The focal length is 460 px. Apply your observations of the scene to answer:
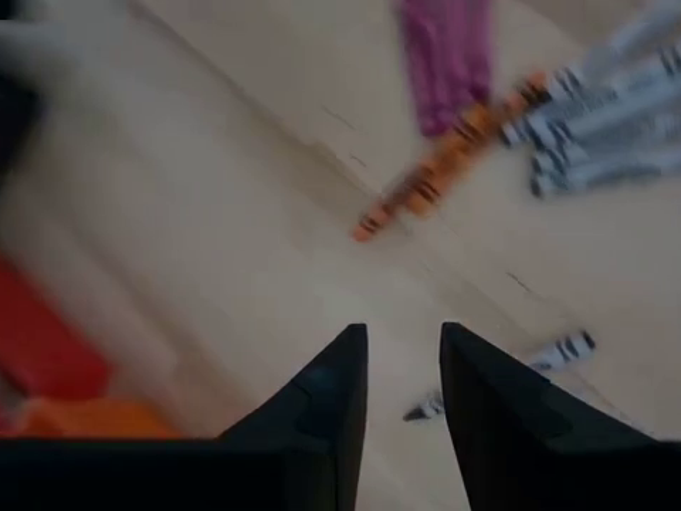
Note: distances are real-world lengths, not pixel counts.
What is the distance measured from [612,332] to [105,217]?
11.23 inches

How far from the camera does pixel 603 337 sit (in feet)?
0.632

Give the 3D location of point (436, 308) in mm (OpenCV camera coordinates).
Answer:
(46, 25, 218)

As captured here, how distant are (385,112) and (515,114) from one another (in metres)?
0.062

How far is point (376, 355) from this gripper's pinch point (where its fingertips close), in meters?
0.123

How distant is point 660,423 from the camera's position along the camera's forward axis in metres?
0.184

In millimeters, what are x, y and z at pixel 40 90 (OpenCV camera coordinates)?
(-198, -109, 313)

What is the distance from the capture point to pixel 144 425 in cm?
25.3

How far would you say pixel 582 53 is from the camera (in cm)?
19.8

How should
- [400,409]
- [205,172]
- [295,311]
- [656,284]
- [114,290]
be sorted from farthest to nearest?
[114,290] → [205,172] → [295,311] → [400,409] → [656,284]

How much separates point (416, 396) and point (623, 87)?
0.164m

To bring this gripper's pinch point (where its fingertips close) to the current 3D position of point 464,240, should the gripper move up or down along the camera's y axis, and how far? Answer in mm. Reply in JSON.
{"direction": "up", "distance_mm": 26}

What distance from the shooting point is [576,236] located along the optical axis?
0.648ft

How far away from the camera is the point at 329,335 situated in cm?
23.7

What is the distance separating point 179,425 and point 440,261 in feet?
0.577

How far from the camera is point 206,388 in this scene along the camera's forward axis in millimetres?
263

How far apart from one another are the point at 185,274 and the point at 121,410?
80 mm

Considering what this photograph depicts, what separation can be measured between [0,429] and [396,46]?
333 millimetres

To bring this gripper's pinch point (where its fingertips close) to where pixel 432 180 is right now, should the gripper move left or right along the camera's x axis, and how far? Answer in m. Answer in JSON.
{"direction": "right", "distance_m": 0.027}

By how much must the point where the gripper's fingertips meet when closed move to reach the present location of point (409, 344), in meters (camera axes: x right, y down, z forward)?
(0.018, 0.024, 0.114)

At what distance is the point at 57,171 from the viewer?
0.307m

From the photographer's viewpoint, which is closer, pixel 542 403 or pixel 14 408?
pixel 542 403

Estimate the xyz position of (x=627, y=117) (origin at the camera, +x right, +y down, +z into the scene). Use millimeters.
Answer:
(119, -58, 186)

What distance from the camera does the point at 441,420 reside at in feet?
0.709

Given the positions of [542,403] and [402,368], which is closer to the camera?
[542,403]

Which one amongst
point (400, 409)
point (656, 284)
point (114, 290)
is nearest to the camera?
point (656, 284)
